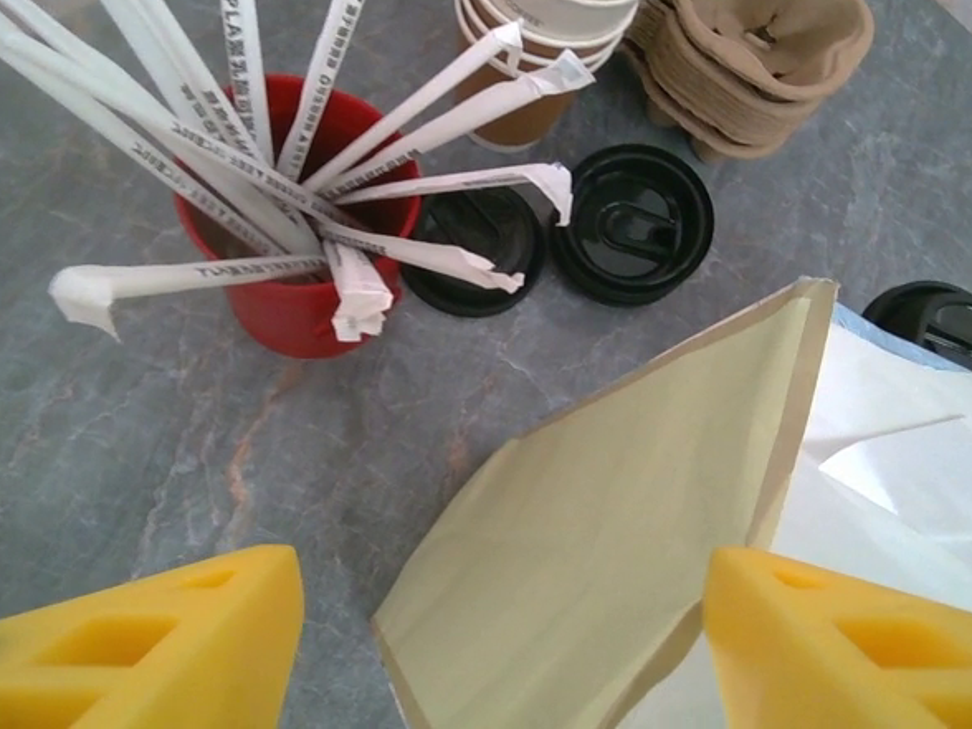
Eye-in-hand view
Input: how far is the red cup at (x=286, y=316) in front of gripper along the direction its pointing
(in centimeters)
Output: 18.5
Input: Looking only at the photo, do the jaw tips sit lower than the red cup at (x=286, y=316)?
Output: yes
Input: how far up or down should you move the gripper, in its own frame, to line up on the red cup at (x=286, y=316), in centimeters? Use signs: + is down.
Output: 4.3
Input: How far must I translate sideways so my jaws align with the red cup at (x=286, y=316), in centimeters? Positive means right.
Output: -9.3
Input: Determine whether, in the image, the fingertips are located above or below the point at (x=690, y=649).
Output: above
